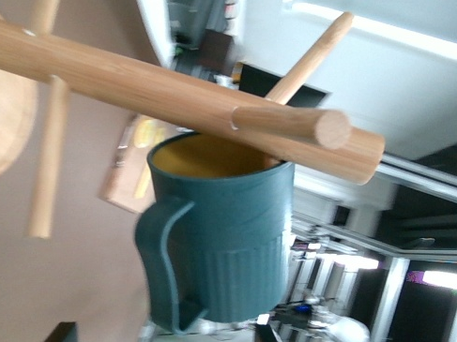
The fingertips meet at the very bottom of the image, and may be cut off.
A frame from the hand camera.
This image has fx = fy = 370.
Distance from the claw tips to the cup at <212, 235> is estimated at 50 millimeters.
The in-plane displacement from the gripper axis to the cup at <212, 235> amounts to 21 millimeters right and 43 millimeters up.
